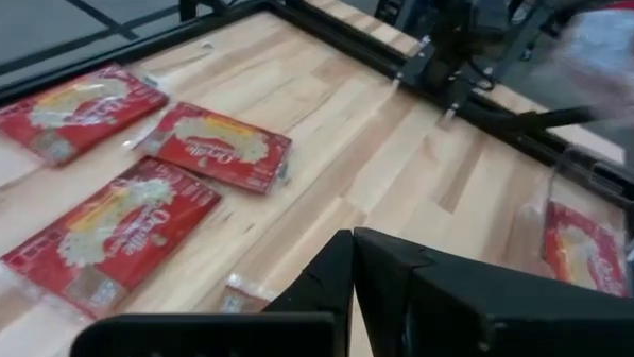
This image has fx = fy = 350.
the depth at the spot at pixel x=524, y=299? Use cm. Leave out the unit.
4.8

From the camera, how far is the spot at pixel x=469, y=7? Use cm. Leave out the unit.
53.3

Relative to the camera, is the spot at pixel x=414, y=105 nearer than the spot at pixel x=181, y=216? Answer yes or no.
no

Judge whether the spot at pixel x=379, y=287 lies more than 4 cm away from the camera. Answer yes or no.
yes

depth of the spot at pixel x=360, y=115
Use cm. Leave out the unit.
56.1

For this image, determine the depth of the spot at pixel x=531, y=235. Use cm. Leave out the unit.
46.6

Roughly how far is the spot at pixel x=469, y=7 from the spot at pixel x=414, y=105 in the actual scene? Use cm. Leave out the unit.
17.0

